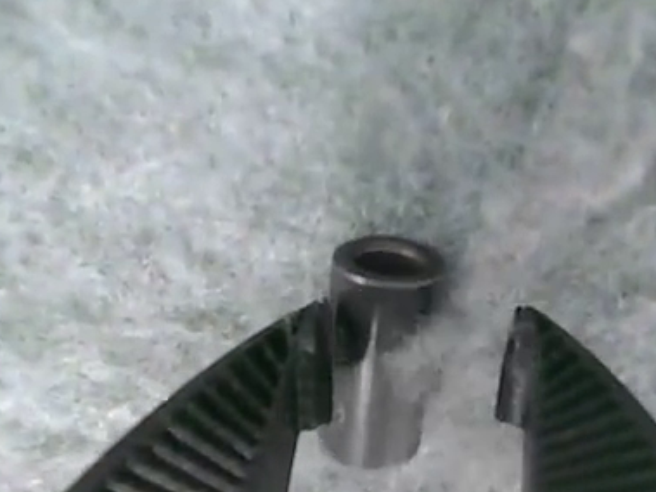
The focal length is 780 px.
Need the farther of the surface at <547, 433> and the surface at <561, 288> from the camera.
A) the surface at <561, 288>
B) the surface at <547, 433>
=> A) the surface at <561, 288>
Need the farther of the surface at <52, 409> and the surface at <438, 125> from the camera.
A) the surface at <438, 125>
B) the surface at <52, 409>
=> B) the surface at <52, 409>
For this image, is the upright sleeve @ <385, 371> less than 6.4 cm away from the camera?
A) No
B) Yes
=> A) No
Measure the straight-line distance from the surface at <56, 310> to the upright sleeve @ <385, 371>.
A) 11.5 cm
B) 6.0 cm
=> B) 6.0 cm
How far does the camera sit from the surface at <56, 310>?
A) 9.8 cm
B) 14.5 cm
=> B) 14.5 cm
Find out if the surface at <452, 305> is farther than 30 cm from the camera
A) No
B) Yes
=> A) No
Not the pixel distance, the real one: how far is the surface at <561, 288> from the surface at <257, 224>?
A) 5.3 cm
B) 8.8 cm
C) 23.7 cm
D) 14.4 cm
=> A) 5.3 cm
How far is the surface at <52, 409> located from the surface at <438, 125>?
A) 25.9 cm
B) 15.3 cm
C) 44.0 cm
D) 9.0 cm
=> D) 9.0 cm
